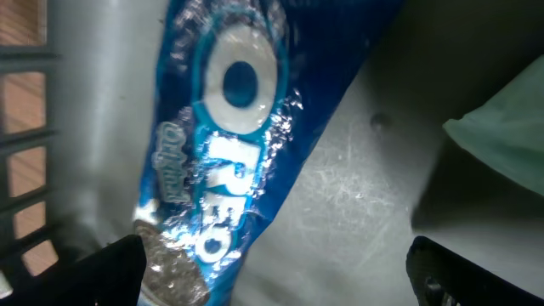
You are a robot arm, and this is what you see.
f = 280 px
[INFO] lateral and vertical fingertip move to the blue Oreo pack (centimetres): left: 0.2; up: 6.3
